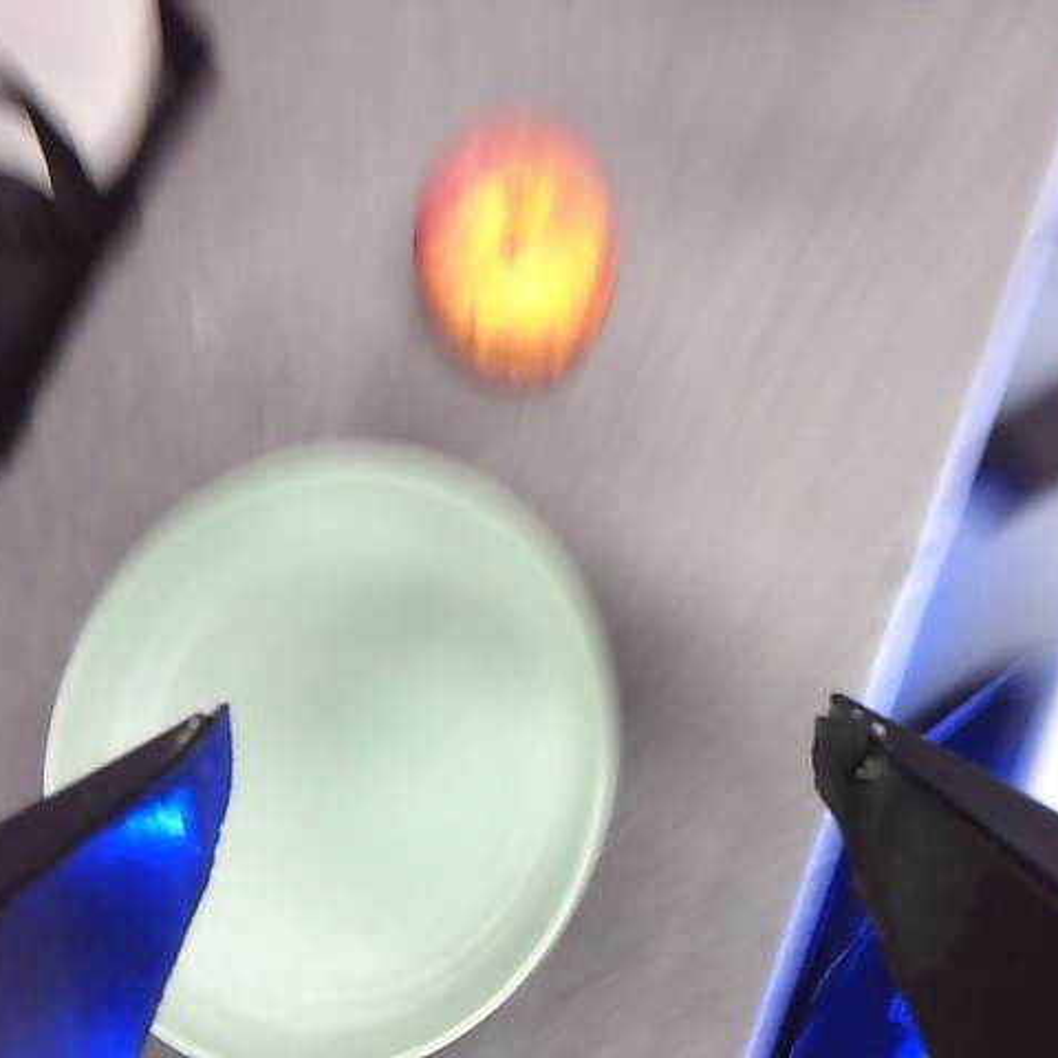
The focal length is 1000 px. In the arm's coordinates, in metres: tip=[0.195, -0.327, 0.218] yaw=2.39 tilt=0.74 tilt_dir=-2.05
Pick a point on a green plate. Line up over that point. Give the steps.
Green plate: pixel (393, 629)
Where the gripper would land: (692, 829)
Error right in the image ≈ -0.103 m
Error up in the image ≈ 0.072 m
Image right, in the arm's axes = (cos(yaw), sin(yaw)) = (cos(2.39), sin(2.39)) = (-0.731, 0.683)
Image up, in the arm's axes = (-sin(yaw), cos(yaw)) = (-0.683, -0.731)
Move = error right × image right + error up × image up = -0.103 × (-0.731, 0.683) + 0.072 × (-0.683, -0.731) = (0.026, -0.123) m
New position = tip + move = (0.195, -0.327) + (0.026, -0.123) = (0.221, -0.450) m
Distance to move = √(0.026² + (-0.123)²) = 0.126 m
Already lined up (within 0.02 m)? 0.126 ≥ 0.02, so no
